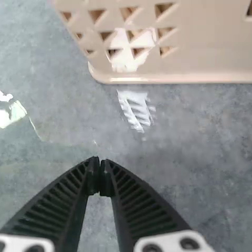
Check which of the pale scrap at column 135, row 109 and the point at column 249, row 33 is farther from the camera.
the pale scrap at column 135, row 109
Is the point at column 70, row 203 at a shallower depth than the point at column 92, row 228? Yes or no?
yes
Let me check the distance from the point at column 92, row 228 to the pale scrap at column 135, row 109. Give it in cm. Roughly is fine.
approx. 8 centimetres
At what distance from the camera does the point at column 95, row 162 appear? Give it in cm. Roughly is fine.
approx. 13 centimetres
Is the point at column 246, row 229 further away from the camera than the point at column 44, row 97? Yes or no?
no
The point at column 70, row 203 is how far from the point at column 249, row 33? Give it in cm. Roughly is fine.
approx. 11 centimetres
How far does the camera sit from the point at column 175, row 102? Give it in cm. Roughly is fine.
approx. 17 centimetres
